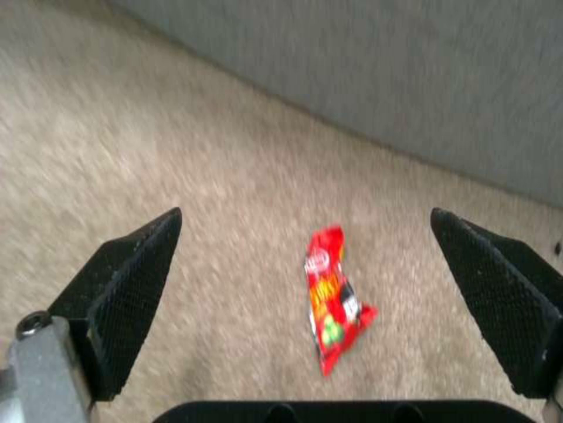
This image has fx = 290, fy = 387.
Prompt: Looking at this photo, what's the depth of the surface at 386,148? (in cm)
Response: 31.6 centimetres

Prompt: What is the depth value of the surface at 131,398? (in cm)
Response: 18.4 centimetres

Prompt: Is the surface at 243,165 more in the foreground than the surface at 51,262? Reply YES or NO.
Response: NO

Prompt: How far does the surface at 136,381 lie from the point of view of this shot? (in cm)
Response: 18.8 centimetres

Prompt: Range to the surface at 248,178? (in cm)
Response: 26.5 centimetres

Prompt: please estimate depth for the surface at 196,154
(in cm)
Response: 26.3 centimetres

